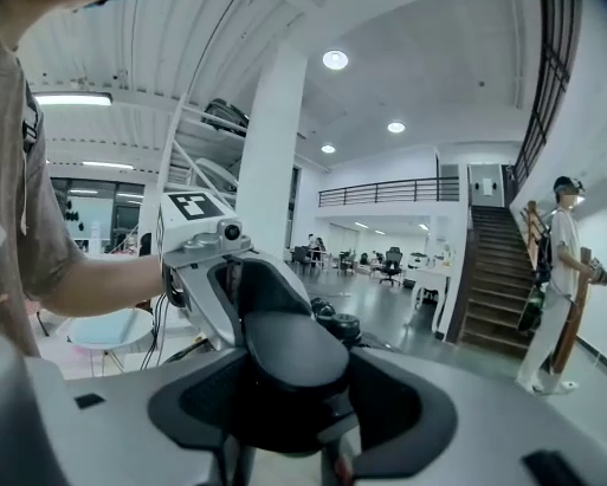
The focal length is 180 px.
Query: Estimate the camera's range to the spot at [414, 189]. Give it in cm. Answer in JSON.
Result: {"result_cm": 546.2}
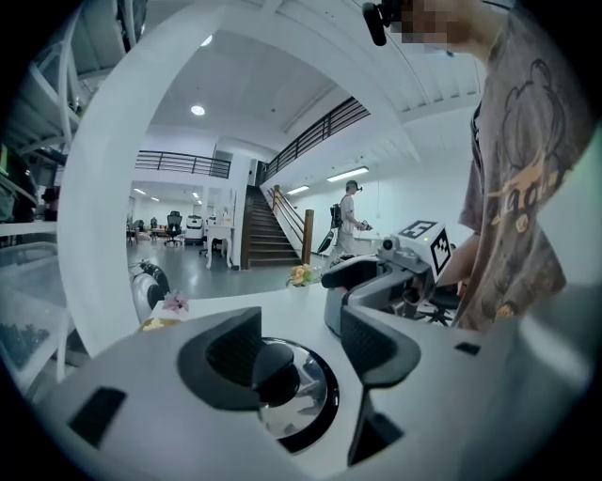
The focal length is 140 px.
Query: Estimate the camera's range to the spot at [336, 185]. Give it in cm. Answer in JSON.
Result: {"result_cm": 407.8}
